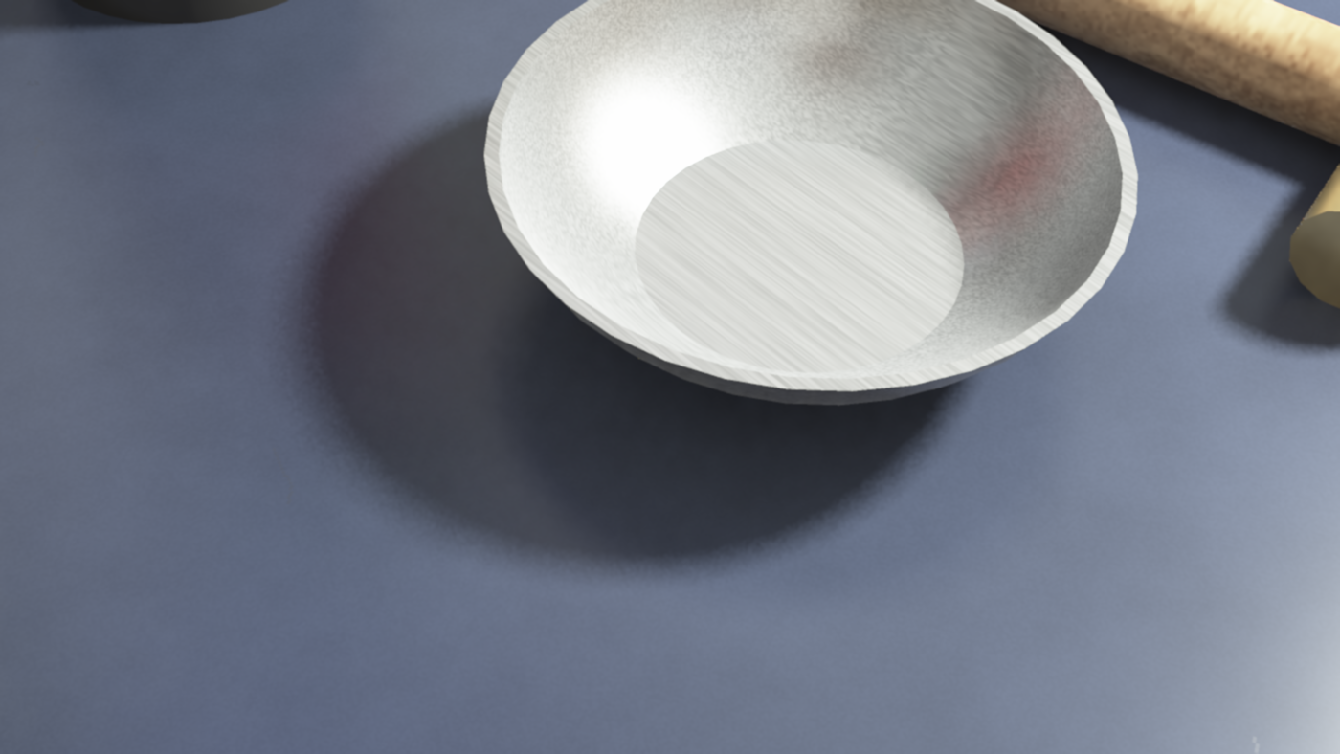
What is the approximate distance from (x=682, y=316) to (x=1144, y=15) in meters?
0.140

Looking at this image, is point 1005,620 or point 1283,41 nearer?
point 1005,620

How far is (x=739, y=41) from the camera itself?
0.415m

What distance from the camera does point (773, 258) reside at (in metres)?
0.389

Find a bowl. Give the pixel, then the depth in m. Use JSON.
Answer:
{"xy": [812, 188], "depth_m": 0.404}

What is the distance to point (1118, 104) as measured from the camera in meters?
0.432

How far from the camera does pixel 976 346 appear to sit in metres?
0.358

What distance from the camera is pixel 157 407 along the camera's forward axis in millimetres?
363

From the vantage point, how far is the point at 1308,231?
38.0cm

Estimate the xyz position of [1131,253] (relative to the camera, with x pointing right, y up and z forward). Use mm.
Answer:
(103, 28, 398)

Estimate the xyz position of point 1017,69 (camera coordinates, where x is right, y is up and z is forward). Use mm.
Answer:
(78, 69, 398)

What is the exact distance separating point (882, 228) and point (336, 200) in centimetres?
12.4

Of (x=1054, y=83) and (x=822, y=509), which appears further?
(x=1054, y=83)

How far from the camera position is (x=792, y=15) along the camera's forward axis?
414 mm

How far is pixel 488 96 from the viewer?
0.429m

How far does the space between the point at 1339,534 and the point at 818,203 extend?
5.16 inches

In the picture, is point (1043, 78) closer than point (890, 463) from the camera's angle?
No

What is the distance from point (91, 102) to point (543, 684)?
0.196 m
